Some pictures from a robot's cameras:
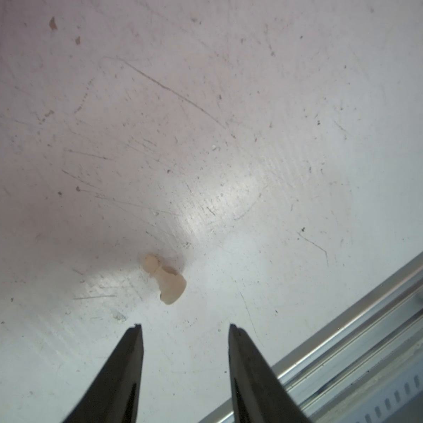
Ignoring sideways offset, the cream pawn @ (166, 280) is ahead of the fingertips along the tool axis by 3.6 centimetres.
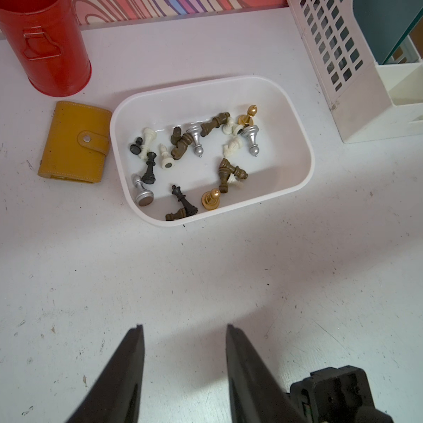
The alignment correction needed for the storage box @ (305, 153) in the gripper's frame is 16.3 centimetres right and 0.6 centimetres up.
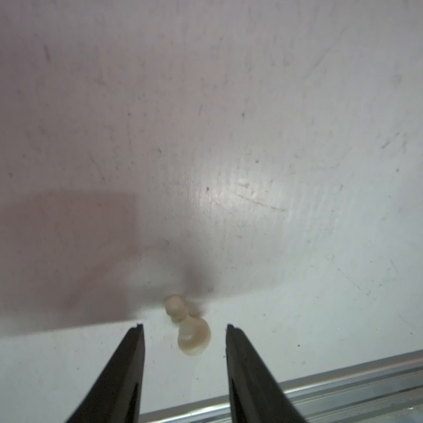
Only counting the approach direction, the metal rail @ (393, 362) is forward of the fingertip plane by 4.6 centimetres.
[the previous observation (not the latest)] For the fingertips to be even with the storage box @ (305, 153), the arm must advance 24.9 centimetres.
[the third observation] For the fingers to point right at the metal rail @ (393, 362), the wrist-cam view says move down.
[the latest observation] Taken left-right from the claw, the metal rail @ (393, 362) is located 15.8 centimetres right.
